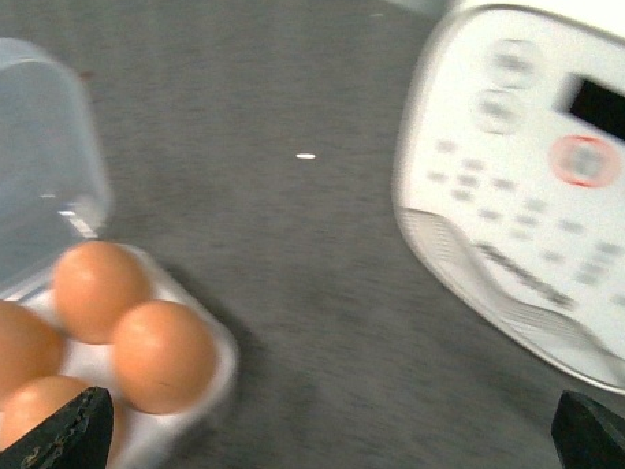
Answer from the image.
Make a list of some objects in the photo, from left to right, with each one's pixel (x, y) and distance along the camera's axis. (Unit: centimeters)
brown egg: [96, 283], 22.8 cm
brown egg: [164, 356], 20.6 cm

